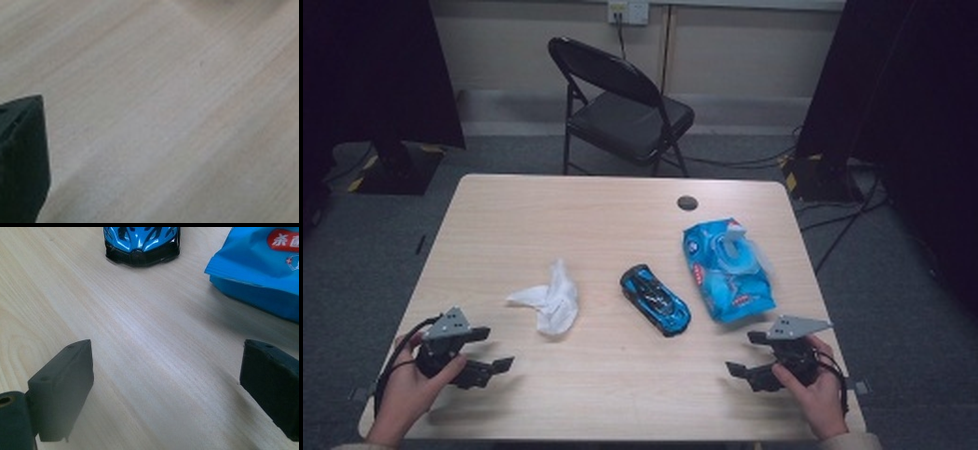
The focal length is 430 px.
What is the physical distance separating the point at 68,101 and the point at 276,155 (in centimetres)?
6.7

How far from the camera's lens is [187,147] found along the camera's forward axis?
0.132 metres

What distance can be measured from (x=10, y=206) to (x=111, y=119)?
58 mm

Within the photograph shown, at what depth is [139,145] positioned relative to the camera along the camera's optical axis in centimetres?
13.1

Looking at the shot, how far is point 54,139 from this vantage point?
130 millimetres

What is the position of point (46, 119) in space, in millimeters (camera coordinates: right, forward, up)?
(-31, 133, -2)

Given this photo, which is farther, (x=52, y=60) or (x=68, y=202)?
(x=52, y=60)

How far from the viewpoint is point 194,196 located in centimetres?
12.5

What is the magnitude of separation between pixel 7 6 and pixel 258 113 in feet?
0.310

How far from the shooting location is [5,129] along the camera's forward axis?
0.267ft

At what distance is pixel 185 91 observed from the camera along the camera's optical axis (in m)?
0.141

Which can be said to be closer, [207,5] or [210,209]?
[210,209]

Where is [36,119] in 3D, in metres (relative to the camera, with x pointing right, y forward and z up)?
(-0.024, 0.093, -0.002)

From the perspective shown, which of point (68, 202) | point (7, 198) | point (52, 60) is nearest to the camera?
point (7, 198)

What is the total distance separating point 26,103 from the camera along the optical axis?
0.300 feet

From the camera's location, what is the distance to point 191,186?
126mm

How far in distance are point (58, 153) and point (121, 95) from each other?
27 millimetres

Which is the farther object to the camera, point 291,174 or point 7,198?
point 291,174

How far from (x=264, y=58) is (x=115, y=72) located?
5.3 centimetres

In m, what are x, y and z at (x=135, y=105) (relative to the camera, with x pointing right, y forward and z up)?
(-0.004, 0.137, 0.002)

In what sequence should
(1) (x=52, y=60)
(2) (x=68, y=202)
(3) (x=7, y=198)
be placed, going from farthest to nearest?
(1) (x=52, y=60) > (2) (x=68, y=202) > (3) (x=7, y=198)

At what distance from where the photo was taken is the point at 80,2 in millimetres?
156
